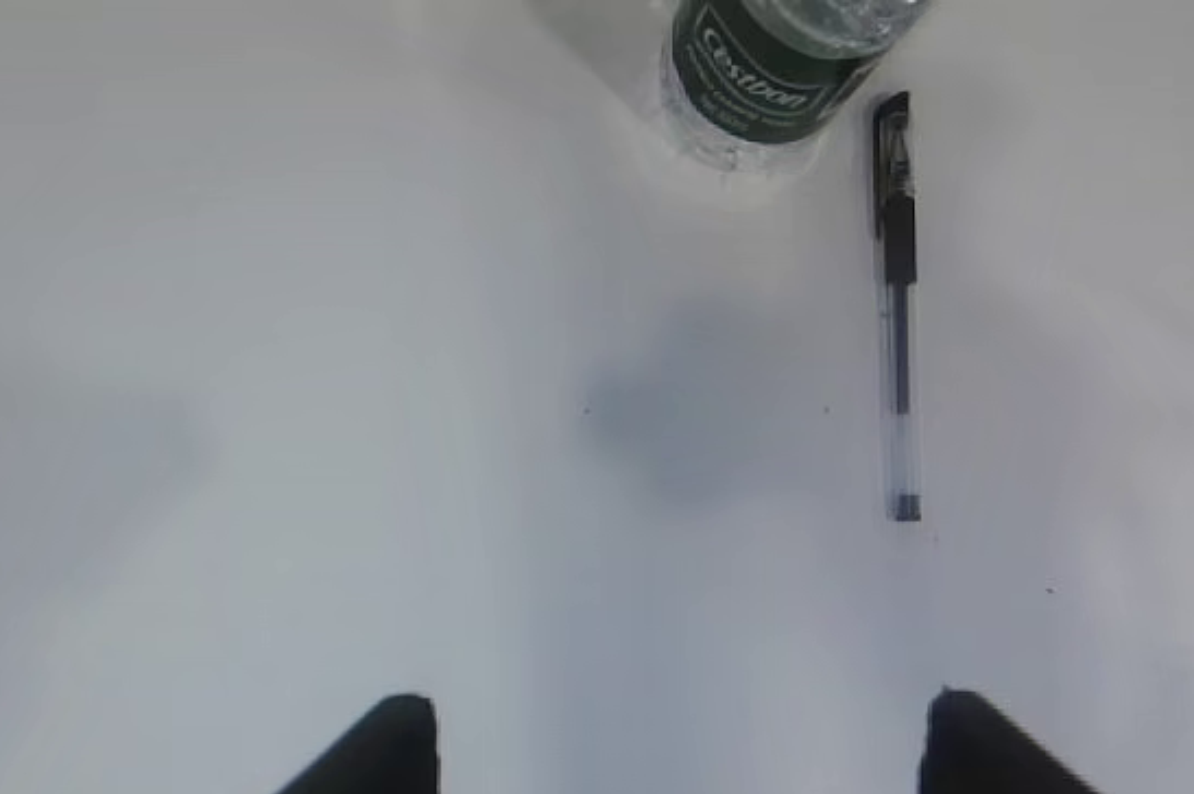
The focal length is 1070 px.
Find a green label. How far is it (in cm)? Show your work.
Position in the image: (756, 88)
Endpoints: (673, 41), (834, 108)
Apparent size = √((834 − 673)² + (108 − 41)²) = 174 px
Real size ≈ 5.3 cm
Distance from the camera = focal length × real size ÷ apparent size = 1070 × 5.3 ÷ 174 = 32.6 cm
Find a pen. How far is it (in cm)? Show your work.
Position in the image: (891, 114)
Endpoints: (889, 99), (906, 520)
Apparent size = √((906 − 889)² + (520 − 99)²) = 421 px
Real size ≈ 14.9 cm
Distance from the camera = focal length × real size ÷ apparent size = 1070 × 14.9 ÷ 421 = 37.9 cm
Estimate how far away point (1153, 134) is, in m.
0.409
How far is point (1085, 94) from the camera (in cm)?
40.4
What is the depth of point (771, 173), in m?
0.373
